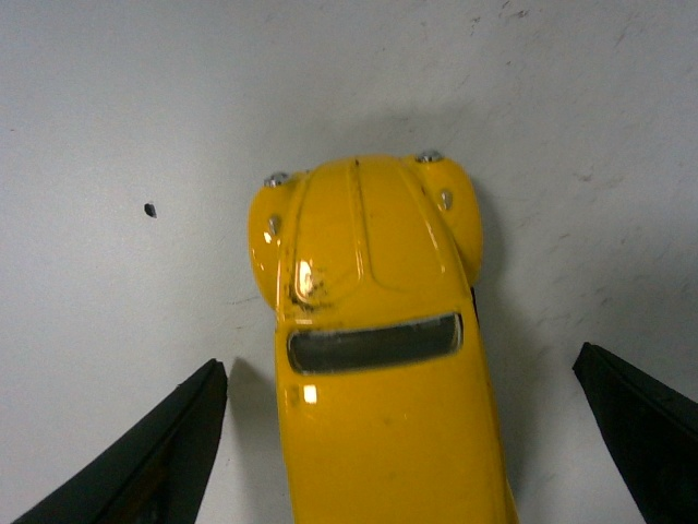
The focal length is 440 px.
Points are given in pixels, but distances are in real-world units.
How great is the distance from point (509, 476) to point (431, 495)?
0.131 ft

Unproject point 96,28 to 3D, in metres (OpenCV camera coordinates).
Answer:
(-0.061, -0.058, 0.104)

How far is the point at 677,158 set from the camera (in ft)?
0.328

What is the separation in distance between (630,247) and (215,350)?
0.328 feet

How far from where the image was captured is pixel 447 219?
3.23 inches

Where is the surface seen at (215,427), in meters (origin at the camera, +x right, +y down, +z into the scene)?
(-0.028, 0.033, 0.090)

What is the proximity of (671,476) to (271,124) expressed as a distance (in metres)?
0.104

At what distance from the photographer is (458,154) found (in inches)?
3.99

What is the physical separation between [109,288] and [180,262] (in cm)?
1.9

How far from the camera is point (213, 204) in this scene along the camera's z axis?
10.2cm

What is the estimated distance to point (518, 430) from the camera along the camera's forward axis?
10.1cm

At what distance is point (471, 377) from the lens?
74 millimetres

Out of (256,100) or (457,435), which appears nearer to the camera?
(457,435)

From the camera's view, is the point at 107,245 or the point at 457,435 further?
the point at 107,245

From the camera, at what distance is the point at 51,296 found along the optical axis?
0.104 metres

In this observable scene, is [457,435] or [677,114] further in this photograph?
[677,114]

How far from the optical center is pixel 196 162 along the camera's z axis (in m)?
0.102

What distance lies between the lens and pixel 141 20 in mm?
104

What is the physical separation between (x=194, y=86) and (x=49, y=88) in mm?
36

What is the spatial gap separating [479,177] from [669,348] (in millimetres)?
60

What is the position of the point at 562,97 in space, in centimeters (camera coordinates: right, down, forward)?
(5.0, -4.0, 10.1)
